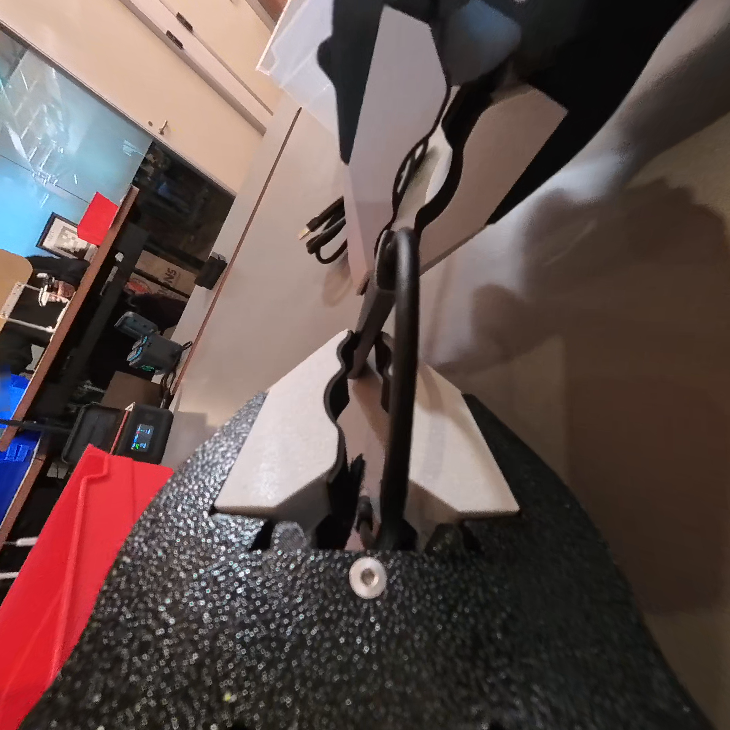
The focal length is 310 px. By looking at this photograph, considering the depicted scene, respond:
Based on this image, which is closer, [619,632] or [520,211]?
[619,632]

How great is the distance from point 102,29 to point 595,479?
15.912ft

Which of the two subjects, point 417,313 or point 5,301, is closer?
point 417,313

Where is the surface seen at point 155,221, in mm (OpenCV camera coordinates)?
(-2252, -1538, 3290)

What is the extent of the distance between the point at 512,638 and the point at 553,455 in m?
0.088

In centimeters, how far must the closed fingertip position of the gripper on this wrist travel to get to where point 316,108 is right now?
32.0

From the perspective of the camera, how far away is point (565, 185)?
0.496 feet

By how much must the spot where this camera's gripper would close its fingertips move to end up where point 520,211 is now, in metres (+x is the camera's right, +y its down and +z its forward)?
(0.083, -0.066, 0.011)

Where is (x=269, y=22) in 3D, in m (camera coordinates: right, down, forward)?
(-1.184, -4.257, 3.808)

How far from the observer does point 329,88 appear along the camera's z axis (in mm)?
304

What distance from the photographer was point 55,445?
55.42 inches

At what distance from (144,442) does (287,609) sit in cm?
43.7

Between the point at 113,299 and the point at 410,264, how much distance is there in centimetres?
175.3

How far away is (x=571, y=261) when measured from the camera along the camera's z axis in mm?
137

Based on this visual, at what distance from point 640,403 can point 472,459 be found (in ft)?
0.246

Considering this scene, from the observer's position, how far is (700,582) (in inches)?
3.28

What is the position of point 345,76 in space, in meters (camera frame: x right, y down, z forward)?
(-0.006, -0.089, 0.095)

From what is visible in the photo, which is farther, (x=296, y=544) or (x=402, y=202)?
(x=402, y=202)

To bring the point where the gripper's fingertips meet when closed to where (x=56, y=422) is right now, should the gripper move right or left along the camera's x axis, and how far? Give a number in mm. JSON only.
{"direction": "left", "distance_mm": 1332}

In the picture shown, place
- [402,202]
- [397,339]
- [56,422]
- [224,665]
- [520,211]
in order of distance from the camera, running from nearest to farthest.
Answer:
[224,665]
[397,339]
[520,211]
[402,202]
[56,422]

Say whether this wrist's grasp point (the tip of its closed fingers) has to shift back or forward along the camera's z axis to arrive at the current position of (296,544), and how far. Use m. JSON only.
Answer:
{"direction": "back", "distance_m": 0.095}

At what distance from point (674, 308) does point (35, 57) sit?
15.116 feet

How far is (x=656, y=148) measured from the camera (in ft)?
0.424

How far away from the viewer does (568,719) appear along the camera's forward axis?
0.123ft

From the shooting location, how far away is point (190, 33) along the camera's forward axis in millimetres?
3227

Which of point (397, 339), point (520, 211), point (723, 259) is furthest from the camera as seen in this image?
point (520, 211)

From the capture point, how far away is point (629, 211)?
5.03 inches
